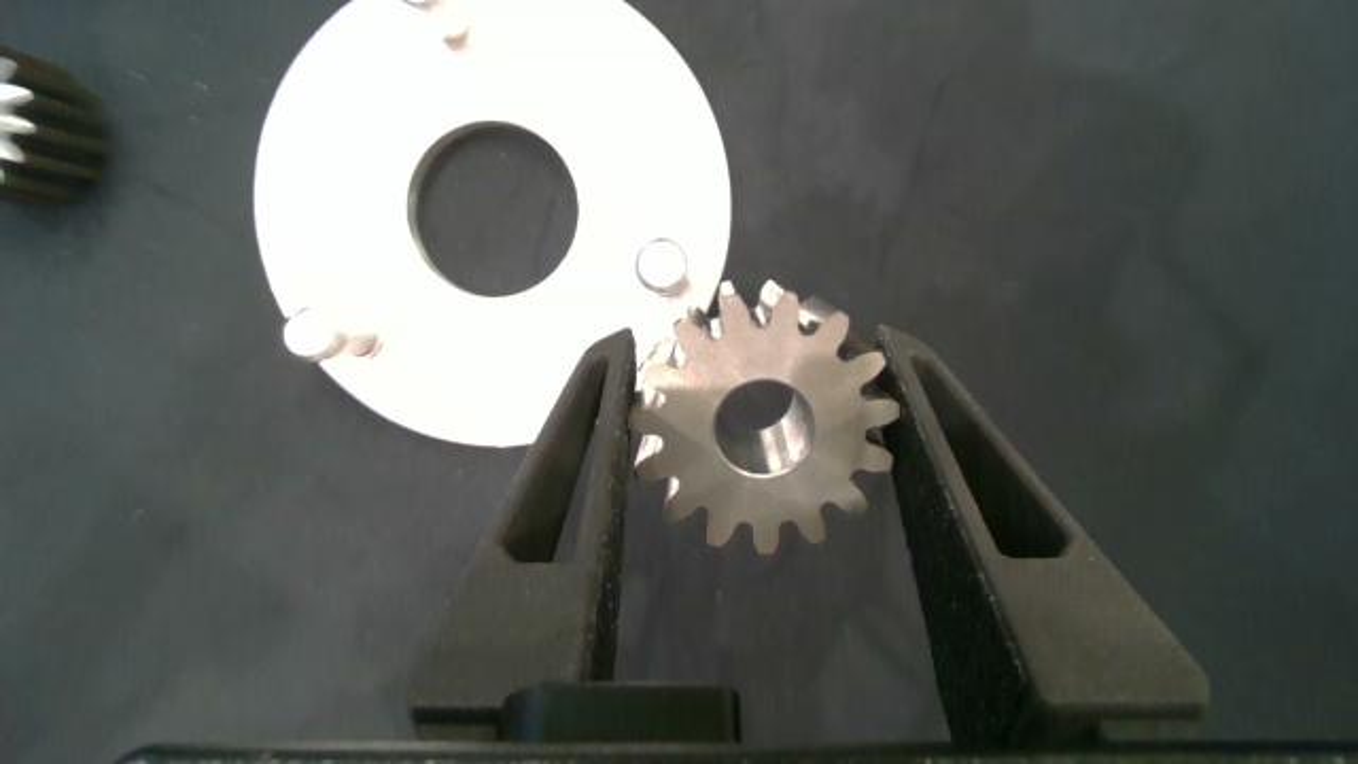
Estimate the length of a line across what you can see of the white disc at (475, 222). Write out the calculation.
Actual size: about 13.8 cm
Opposite edges: (257, 222), (728, 222)
Size in the image = 728 - 257 = 471 px
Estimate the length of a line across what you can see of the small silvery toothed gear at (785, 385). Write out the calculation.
Actual size: about 3.7 cm
Opposite edges: (707, 516), (831, 309)
Size in the image = sqrt((831 - 707)^2 + (516 - 309)^2) = 241 px
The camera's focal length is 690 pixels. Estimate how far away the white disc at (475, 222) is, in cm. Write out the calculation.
Depth = focal length * actual size / size in the image = 690 * 13.8 / 471 = 20.2 cm
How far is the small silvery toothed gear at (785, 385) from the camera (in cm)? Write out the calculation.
Depth = focal length * actual size / size in the image = 690 * 3.7 / 241 = 10.6 cm
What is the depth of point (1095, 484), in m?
0.210
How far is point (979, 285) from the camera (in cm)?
20.5
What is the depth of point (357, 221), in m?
0.201
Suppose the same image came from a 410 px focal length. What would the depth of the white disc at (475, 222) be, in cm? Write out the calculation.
Depth = focal length * actual size / size in the image = 410 * 13.8 / 471 = 12.0 cm
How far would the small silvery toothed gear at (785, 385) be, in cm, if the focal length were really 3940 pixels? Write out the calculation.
Depth = focal length * actual size / size in the image = 3940 * 3.7 / 241 = 60.5 cm
